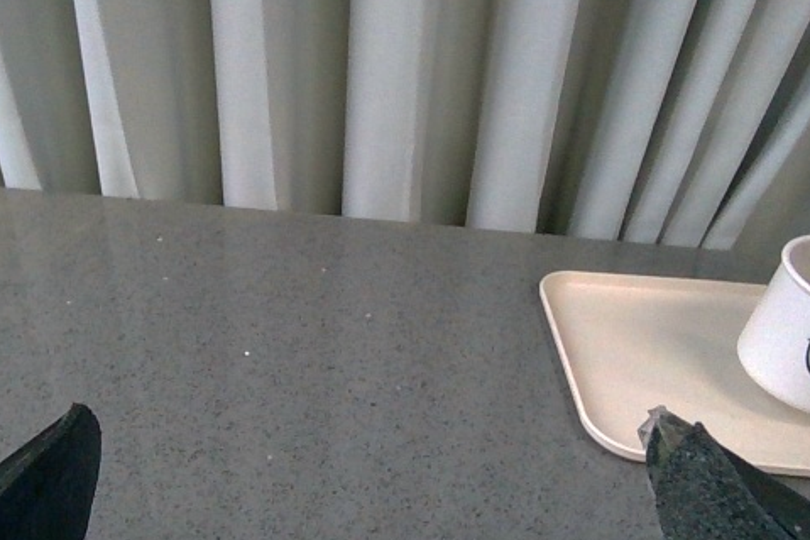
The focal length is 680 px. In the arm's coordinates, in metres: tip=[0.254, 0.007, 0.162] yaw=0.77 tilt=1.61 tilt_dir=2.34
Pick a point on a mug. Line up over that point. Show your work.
Mug: pixel (793, 339)
Where the gripper would land: below the picture
Offset right in the picture ~ 0.287 m
Offset up in the picture ~ 0.258 m
Picture right, in the arm's axes = (cos(yaw), sin(yaw)) = (cos(0.77), sin(0.77)) = (0.718, 0.696)
Picture up, in the arm's axes = (-sin(yaw), cos(yaw)) = (-0.696, 0.718)
Move = offset right * picture right + offset up * picture up = 0.287 * (0.718, 0.696) + 0.258 * (-0.696, 0.718) = (0.026, 0.385) m
Target = tip + move = (0.254, 0.007) + (0.026, 0.385) = (0.280, 0.392) m
Distance to move = sqrt(0.026**2 + 0.385**2) = 0.386 m
Already lined up (within 0.02 m)? 0.386 >= 0.02, so no
